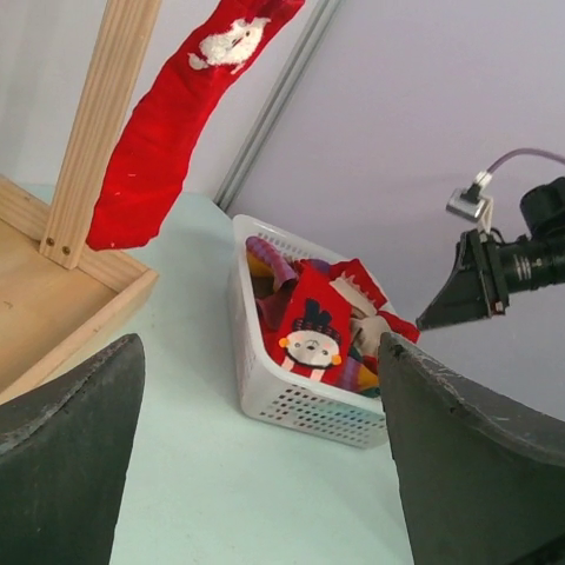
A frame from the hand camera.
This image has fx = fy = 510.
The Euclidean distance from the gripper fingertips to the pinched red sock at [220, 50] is 217mm.
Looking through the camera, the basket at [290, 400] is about 541mm away.
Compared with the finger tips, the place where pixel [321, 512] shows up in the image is lower.
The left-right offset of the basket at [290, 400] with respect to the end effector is 28mm to the right.
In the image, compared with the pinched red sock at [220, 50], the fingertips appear lower.
